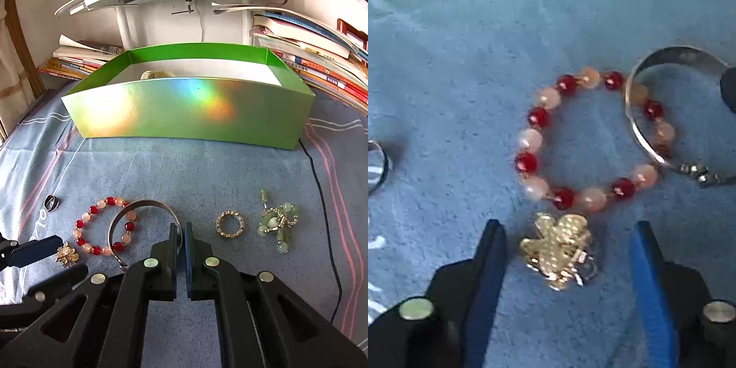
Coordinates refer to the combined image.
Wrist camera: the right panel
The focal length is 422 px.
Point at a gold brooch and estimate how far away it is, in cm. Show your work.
Position in the image: (561, 252)
Edges: (519, 251), (591, 251)
Size in the image = 591 - 519 = 72 px
Physical size ≈ 2.2 cm
Depth = focal length * physical size / size in the image = 422 * 2.2 / 72 = 12.9 cm
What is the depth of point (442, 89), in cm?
16.1
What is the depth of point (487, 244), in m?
0.104
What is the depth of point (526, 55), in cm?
17.4
